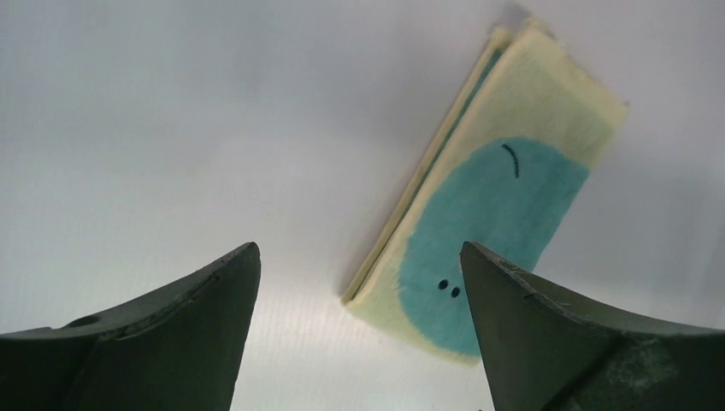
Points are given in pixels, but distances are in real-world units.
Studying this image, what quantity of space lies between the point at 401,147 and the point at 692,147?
341 mm

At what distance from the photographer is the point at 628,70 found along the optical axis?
32.5 centimetres

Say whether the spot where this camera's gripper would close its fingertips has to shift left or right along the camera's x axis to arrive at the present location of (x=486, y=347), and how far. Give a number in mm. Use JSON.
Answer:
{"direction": "right", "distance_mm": 42}

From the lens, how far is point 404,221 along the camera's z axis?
0.263 metres

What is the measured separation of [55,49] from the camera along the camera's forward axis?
176 millimetres

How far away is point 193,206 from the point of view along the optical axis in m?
0.211

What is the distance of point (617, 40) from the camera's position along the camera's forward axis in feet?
1.027

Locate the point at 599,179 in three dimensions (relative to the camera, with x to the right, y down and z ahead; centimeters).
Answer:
(21.7, -2.5, 33.6)

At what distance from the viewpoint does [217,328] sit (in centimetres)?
10.6

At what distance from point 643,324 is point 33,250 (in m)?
0.251

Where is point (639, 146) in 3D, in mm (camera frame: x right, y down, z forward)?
(263, -58, 348)

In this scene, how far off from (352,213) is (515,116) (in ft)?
0.492

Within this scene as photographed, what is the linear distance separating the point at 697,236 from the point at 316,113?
1.494 feet

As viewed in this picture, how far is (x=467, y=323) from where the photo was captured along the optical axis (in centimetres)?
29.5

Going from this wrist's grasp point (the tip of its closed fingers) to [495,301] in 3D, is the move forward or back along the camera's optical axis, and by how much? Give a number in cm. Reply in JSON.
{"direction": "back", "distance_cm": 3.7}

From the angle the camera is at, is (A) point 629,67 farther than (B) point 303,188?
Yes

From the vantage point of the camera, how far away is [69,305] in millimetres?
196

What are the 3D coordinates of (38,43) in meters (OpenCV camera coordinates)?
(-0.155, -0.078, 0.173)

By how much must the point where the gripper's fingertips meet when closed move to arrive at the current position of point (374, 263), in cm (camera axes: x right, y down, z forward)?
(0.9, 2.2, 11.2)

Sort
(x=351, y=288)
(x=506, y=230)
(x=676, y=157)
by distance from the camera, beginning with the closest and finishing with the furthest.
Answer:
(x=351, y=288)
(x=506, y=230)
(x=676, y=157)

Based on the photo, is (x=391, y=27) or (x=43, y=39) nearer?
(x=43, y=39)

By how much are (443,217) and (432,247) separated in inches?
0.90

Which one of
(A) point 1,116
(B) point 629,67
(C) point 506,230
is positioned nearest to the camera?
(A) point 1,116

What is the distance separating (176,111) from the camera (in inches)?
7.83

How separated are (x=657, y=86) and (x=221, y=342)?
424mm

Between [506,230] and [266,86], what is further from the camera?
[506,230]

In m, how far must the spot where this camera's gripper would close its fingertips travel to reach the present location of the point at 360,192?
0.103
